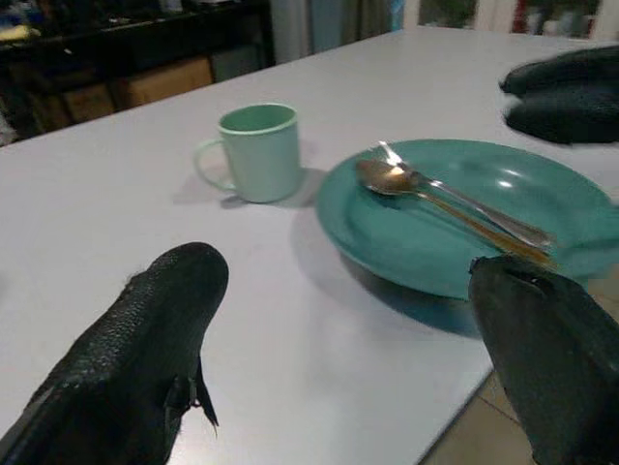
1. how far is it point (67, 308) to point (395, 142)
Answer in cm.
33 cm
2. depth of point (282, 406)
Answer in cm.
23 cm
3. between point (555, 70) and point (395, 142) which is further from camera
point (395, 142)
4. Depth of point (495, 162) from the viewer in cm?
38 cm
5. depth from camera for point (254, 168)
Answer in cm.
37 cm
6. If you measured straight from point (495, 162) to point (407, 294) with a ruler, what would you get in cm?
18 cm
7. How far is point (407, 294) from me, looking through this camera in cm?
28 cm
